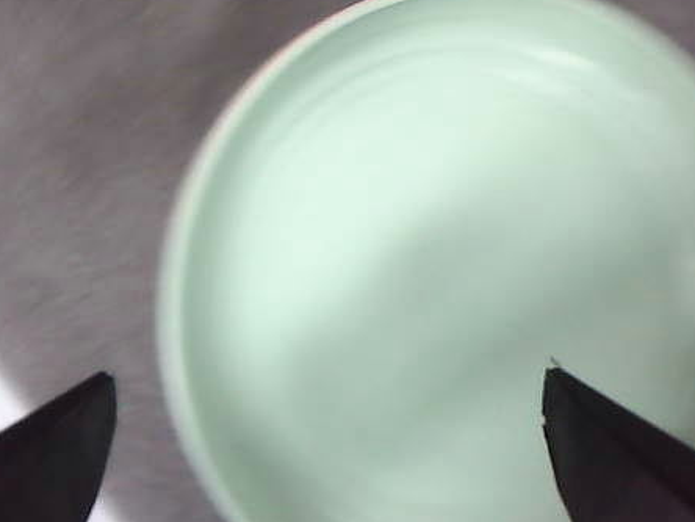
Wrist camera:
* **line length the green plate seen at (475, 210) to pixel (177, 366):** 0.116 m
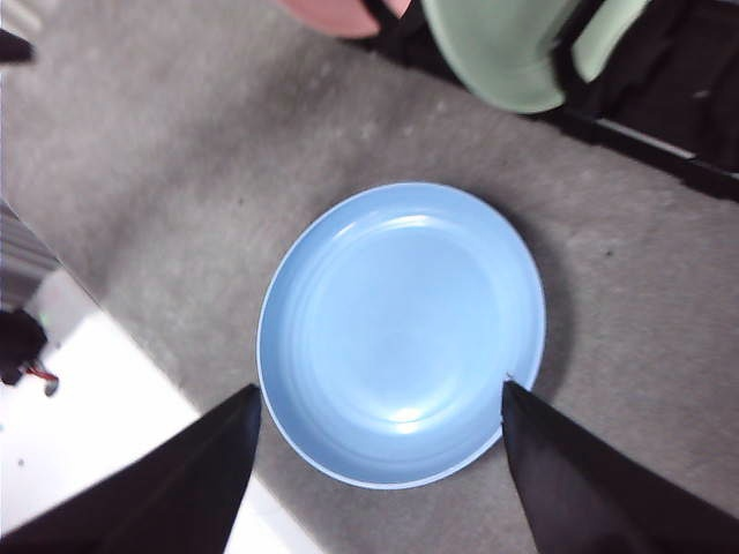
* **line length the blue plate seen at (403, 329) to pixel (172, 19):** 0.466 m
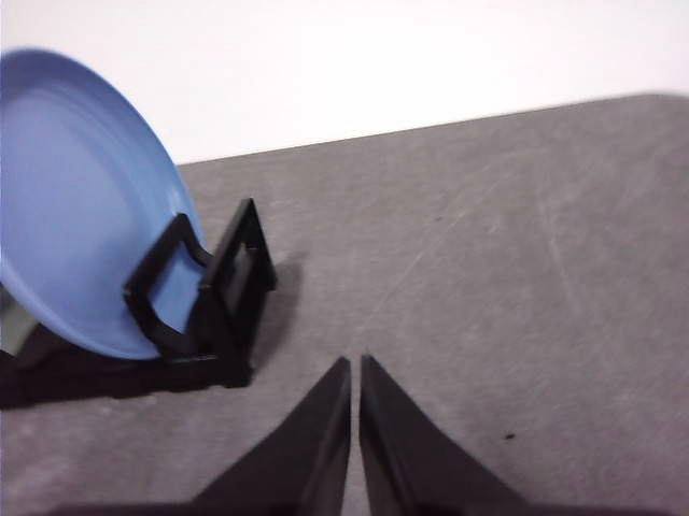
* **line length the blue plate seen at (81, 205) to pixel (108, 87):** 0.090 m
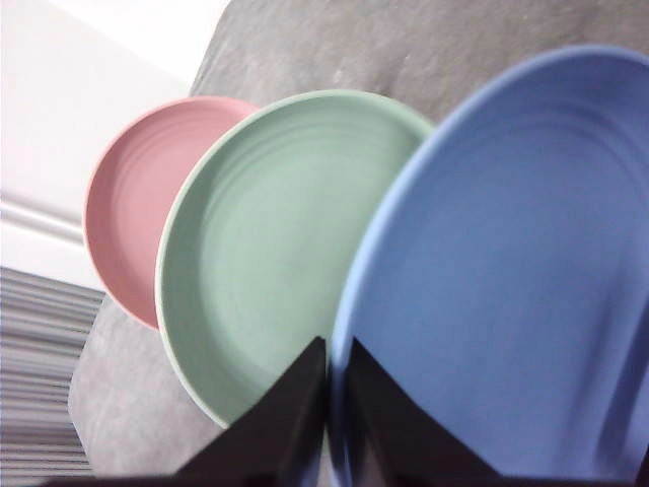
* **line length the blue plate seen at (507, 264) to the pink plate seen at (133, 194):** 0.314 m
